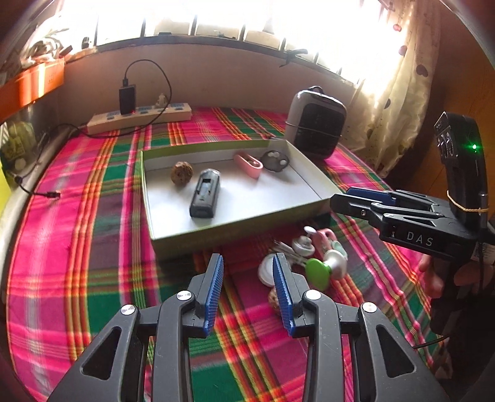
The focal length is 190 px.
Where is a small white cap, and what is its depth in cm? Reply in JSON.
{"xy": [301, 246], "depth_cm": 18.7}
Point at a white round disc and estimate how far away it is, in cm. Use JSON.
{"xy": [266, 272], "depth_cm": 16.0}
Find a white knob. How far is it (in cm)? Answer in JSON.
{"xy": [335, 261], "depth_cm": 16.8}
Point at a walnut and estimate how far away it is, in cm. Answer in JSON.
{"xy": [181, 174], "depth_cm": 21.7}
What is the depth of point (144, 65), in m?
0.333
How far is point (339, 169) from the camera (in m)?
0.370
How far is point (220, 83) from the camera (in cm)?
46.0
